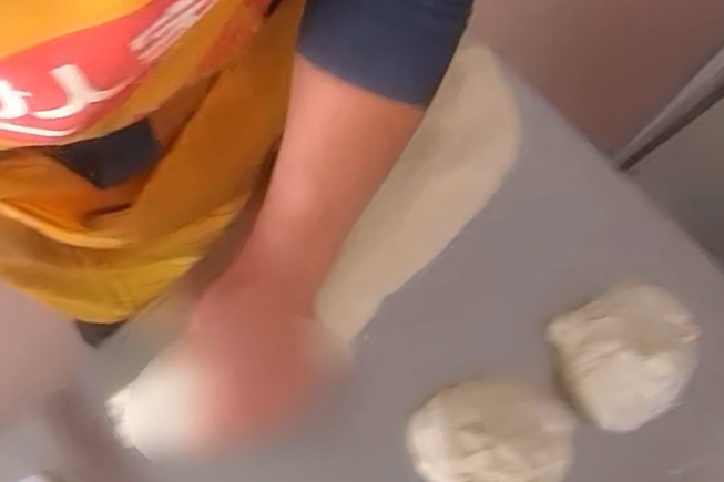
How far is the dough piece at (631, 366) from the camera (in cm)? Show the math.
Edges: (565, 389), (695, 319)
Physical size: about 10.7 cm
Apparent size = sqrt((695 - 565)^2 + (389 - 319)^2) = 148 px
Focal length: about 690 px
Depth = focal length * physical size / apparent size = 690 * 10.7 / 148 = 49.9 cm
